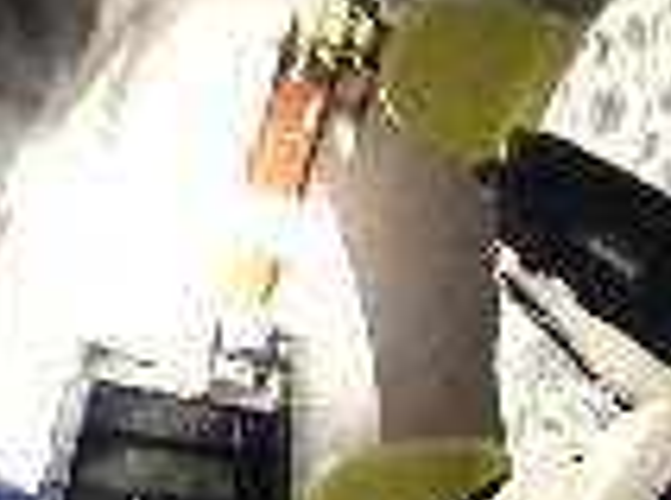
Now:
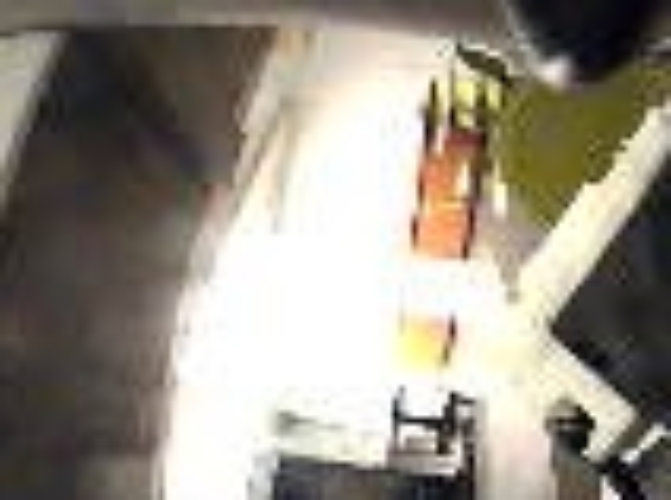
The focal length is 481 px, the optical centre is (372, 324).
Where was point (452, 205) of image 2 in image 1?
[295, 137]
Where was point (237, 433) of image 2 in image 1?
[46, 356]
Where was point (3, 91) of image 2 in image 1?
out of view
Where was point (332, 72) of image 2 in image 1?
out of view
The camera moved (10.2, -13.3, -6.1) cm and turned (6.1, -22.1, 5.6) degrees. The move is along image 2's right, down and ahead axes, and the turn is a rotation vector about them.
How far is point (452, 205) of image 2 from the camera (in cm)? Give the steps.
In image 1: (295, 137)
Lens distortion: too large to triangulate
Depth ≈ 544.3 cm
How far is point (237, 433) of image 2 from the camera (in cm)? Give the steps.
In image 1: (46, 356)
Lens distortion: too large to triangulate
Depth ≈ 458.2 cm
